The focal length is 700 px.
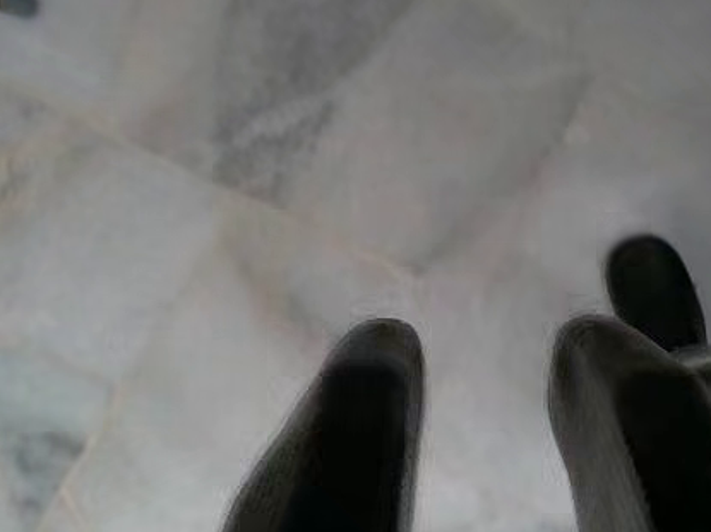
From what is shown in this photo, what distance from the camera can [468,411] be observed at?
65.8 centimetres

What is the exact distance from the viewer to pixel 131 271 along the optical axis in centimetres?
73.1

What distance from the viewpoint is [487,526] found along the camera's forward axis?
657mm

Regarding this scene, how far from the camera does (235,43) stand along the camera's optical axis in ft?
2.319

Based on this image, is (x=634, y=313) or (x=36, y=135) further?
(x=36, y=135)

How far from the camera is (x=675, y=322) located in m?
0.563

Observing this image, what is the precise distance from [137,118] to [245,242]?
16.7 cm

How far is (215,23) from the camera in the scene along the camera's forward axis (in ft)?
2.336

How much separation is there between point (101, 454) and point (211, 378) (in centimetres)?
14.4

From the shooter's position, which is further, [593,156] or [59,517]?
[59,517]

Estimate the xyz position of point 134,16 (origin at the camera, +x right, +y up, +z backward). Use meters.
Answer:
(-0.218, 0.250, -0.734)

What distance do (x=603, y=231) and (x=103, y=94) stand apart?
0.515 metres

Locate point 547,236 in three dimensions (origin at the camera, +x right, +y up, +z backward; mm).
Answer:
(181, 27, -640)

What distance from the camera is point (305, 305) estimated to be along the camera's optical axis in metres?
0.692

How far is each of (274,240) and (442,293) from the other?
0.174m

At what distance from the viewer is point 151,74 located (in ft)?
2.385

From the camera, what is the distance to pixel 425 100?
66.5 centimetres

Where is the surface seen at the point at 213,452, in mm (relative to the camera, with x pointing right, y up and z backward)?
(-141, -190, -714)

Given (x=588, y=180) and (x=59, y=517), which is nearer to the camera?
(x=588, y=180)

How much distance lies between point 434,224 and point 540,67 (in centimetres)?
17.8

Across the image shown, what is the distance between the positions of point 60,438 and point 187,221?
0.265m
